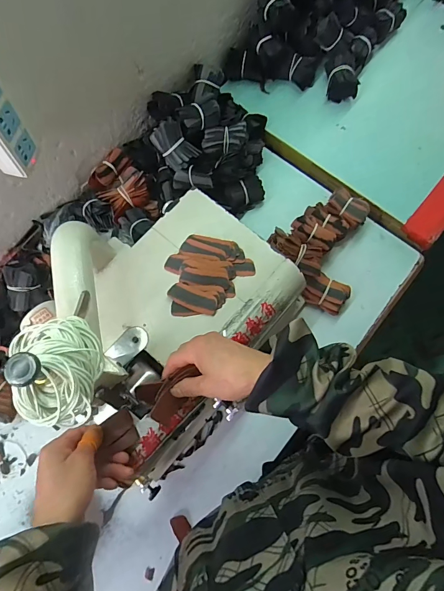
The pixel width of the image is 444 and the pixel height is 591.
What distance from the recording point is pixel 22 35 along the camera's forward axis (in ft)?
1.327

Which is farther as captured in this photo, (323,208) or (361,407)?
(323,208)

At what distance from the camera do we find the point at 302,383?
13.49 inches

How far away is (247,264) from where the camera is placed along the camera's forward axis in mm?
494

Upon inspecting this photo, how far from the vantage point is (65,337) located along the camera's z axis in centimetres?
28.2

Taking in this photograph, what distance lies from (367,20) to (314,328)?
1.990 feet

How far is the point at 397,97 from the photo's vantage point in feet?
2.302

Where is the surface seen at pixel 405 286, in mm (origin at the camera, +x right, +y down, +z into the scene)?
(326, -16, 633)

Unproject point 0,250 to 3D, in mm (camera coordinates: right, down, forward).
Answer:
(-360, -73, 582)

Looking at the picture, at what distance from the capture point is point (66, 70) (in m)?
0.474

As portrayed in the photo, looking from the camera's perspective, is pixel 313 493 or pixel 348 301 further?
pixel 348 301

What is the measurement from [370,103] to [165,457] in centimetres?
74.9

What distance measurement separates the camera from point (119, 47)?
0.511 metres

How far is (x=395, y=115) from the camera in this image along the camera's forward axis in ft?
2.289

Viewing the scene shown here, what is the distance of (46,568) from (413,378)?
358mm

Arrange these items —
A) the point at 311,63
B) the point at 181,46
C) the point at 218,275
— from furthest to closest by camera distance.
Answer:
the point at 311,63
the point at 181,46
the point at 218,275

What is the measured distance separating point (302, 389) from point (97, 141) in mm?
511

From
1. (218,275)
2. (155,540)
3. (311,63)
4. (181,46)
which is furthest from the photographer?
(311,63)

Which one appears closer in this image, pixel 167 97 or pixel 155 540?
pixel 155 540

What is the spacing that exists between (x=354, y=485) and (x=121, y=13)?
663 mm

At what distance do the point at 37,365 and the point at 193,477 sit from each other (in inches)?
15.65

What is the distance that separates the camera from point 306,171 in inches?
27.81

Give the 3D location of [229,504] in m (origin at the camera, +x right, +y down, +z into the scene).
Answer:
(0.008, 0.248, 0.423)
